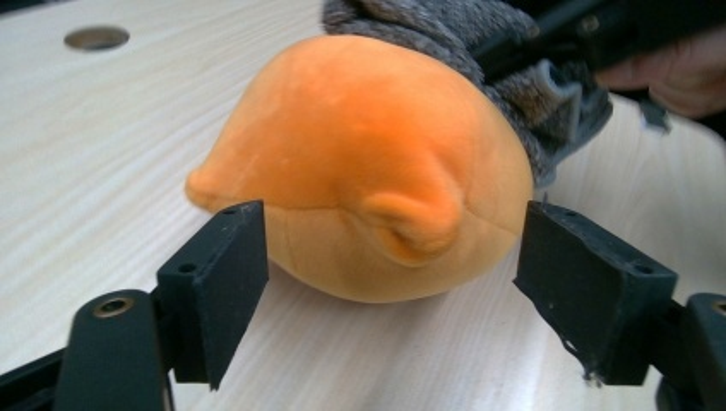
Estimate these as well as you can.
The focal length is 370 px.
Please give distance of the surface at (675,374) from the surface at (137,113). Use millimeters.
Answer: 306 millimeters
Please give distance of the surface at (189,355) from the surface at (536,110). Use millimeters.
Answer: 160 millimeters
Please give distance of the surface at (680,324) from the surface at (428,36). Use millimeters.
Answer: 136 millimeters
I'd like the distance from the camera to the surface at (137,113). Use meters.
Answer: 0.262 meters
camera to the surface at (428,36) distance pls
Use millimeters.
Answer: 159 millimeters
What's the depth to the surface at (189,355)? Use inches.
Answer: 2.7 inches
